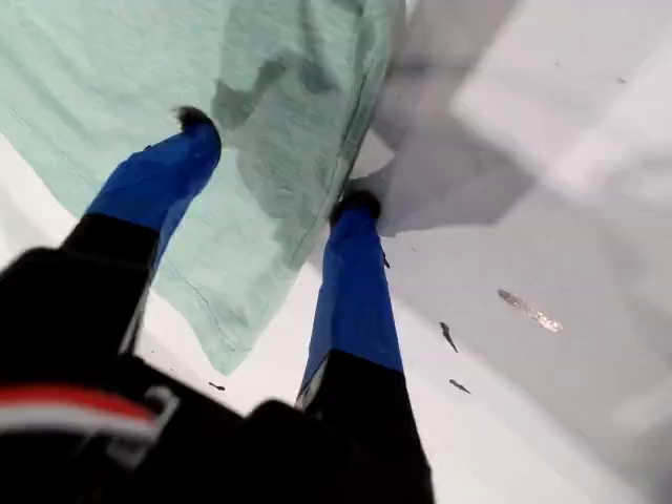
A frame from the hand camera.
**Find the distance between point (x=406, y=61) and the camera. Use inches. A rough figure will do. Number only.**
5

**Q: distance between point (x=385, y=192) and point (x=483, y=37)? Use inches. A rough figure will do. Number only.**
2

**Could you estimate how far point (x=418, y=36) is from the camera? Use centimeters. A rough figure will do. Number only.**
12

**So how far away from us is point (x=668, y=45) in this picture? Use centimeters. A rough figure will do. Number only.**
10

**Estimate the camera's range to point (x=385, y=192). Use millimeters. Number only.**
148

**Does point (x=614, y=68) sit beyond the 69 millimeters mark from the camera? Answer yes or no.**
Yes

